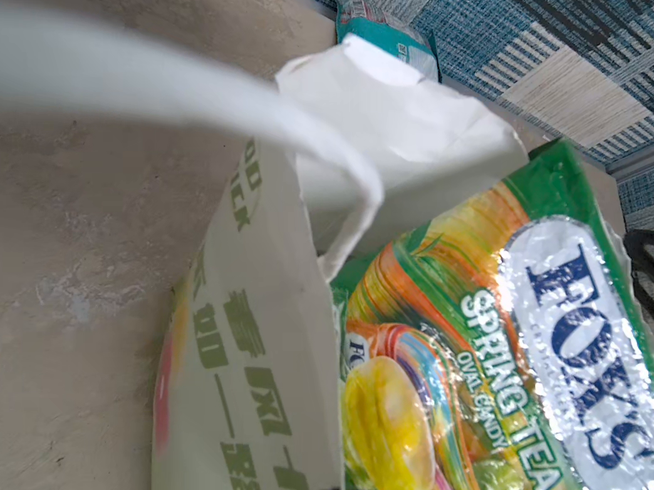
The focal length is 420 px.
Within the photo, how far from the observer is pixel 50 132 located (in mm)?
322

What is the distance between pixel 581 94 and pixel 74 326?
75.7 centimetres

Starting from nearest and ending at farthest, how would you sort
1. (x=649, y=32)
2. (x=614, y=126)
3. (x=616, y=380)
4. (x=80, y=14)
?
(x=616, y=380) < (x=80, y=14) < (x=649, y=32) < (x=614, y=126)

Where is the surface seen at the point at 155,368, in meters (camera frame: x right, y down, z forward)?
(-0.125, 0.085, 0.306)

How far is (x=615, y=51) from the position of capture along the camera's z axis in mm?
609

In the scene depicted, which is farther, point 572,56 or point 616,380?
point 572,56

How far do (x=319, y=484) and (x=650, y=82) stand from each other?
2.678ft

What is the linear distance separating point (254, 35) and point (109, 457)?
37.7 cm

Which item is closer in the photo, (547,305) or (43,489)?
(547,305)

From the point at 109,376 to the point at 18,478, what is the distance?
7.1cm

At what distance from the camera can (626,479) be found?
0.151 meters

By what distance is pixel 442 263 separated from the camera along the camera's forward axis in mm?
168

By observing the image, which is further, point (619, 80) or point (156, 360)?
point (619, 80)

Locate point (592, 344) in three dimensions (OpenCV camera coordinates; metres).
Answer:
(0.101, 0.035, 0.153)

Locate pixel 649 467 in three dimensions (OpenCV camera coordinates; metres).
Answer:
(0.123, 0.080, 0.150)

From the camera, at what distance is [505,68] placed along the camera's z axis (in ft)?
2.082

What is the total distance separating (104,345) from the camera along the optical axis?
29.6cm

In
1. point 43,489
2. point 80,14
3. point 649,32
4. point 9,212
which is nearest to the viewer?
point 43,489

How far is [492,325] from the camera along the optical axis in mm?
159

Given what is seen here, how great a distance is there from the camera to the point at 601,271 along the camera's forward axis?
15.3 centimetres

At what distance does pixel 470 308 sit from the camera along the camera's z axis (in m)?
0.161

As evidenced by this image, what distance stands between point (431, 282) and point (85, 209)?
26.6cm

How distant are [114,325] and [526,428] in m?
0.271
